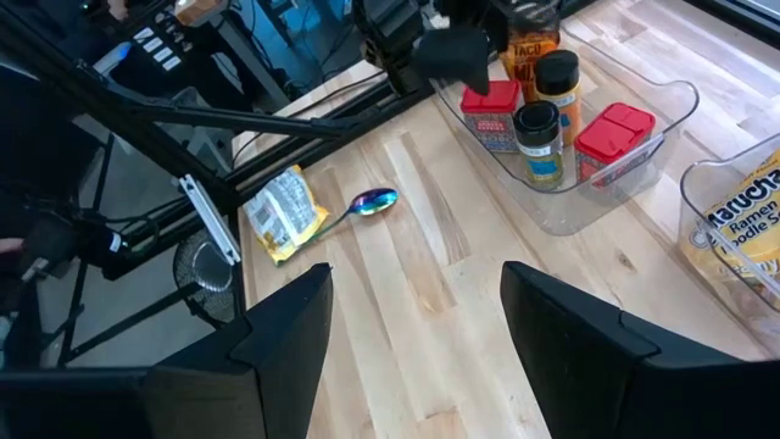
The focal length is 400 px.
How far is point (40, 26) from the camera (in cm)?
42.4
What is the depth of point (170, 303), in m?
1.857
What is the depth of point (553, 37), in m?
0.446
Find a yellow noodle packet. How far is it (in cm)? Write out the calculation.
Position in the image: (285, 214)
Edges: (255, 236), (312, 196)
Size in the image = sqrt((312 - 255)^2 + (236 - 196)^2) = 70 px
Actual size ≈ 10.2 cm
Distance = focal length * actual size / size in the image = 400 * 10.2 / 70 = 58.3 cm
